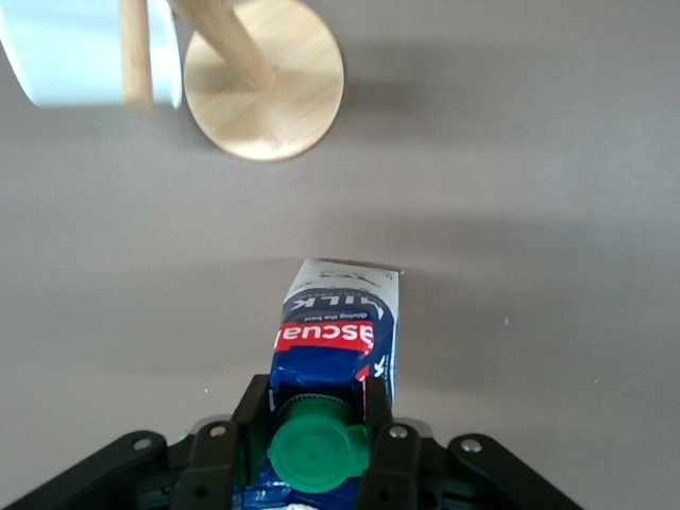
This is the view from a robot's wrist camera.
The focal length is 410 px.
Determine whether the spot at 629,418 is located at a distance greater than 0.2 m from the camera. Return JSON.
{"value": true}
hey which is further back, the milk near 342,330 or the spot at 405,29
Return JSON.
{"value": "spot at 405,29"}
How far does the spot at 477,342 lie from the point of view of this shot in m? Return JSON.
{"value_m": 0.361}
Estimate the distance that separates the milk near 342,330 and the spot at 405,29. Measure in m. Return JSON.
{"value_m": 0.262}
